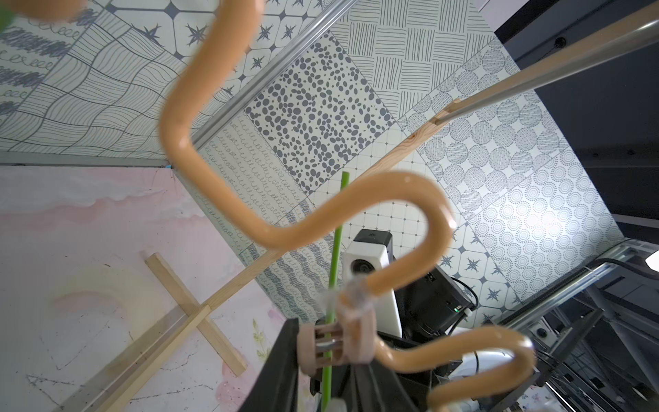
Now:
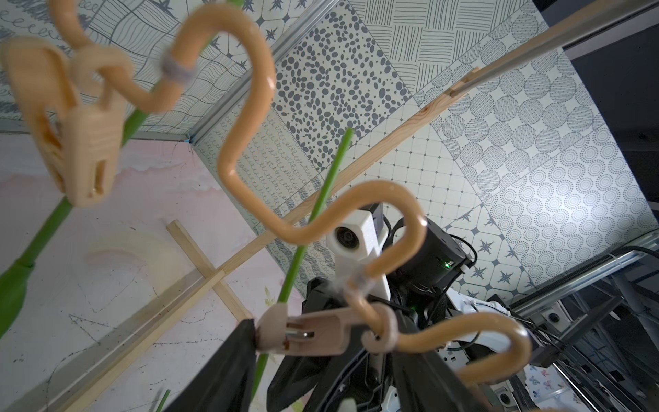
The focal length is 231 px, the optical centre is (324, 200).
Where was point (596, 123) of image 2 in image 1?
[562, 145]
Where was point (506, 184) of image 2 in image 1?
[487, 203]
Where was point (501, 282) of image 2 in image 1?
[490, 300]
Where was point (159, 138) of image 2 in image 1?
[138, 165]
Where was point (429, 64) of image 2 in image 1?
[410, 92]
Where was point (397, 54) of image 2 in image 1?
[380, 82]
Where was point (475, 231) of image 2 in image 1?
[461, 249]
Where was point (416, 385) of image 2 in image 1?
on the gripper
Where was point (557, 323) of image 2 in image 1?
[545, 338]
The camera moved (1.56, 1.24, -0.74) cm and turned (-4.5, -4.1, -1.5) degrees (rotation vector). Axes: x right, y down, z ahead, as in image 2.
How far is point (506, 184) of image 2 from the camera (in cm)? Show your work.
Same point in image 1: (487, 203)
Lens distortion: small
Without the rotation = (487, 203) rotated by (4.5, 4.1, 1.5) degrees = (513, 189)
Parallax in x = 513 - 506 = 7 px, too small to triangulate
Estimated depth ~ 65.6 cm
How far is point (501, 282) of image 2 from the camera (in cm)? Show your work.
Same point in image 1: (490, 300)
Lens distortion: small
Without the rotation = (490, 300) rotated by (4.5, 4.1, 1.5) degrees = (508, 289)
Parallax in x = 508 - 501 = 7 px, too small to triangulate
Estimated depth ~ 72.3 cm
